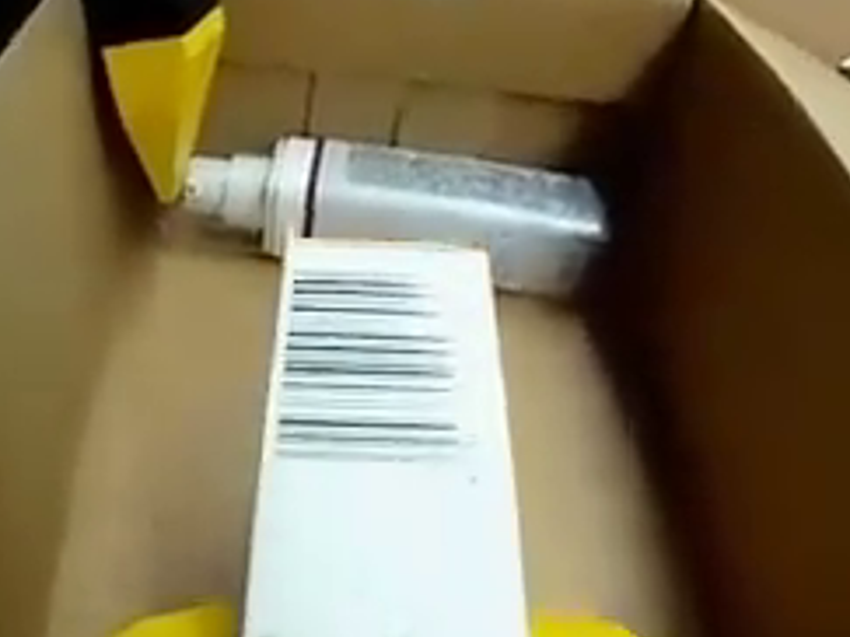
Can you estimate how wide the barcode label located at x=369, y=355 actually is? I need it in millimeters. Tell me briefly. 21 mm wide.
The barcode label located at x=369, y=355 or the bottle located at x=320, y=187: which one is farther away from the camera? Answer in a sentence. The bottle is further away.
